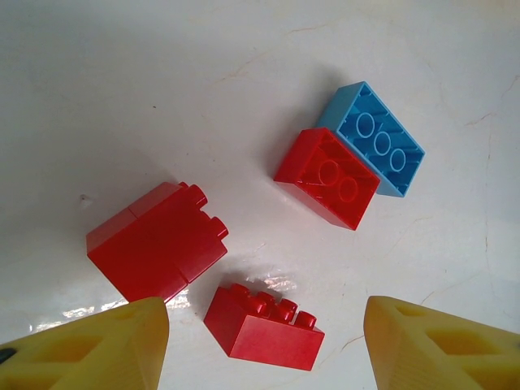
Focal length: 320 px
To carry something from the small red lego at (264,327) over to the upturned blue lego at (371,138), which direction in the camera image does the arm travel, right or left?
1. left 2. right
2. right
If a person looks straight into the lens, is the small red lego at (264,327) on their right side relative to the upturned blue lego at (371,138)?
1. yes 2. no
1. yes
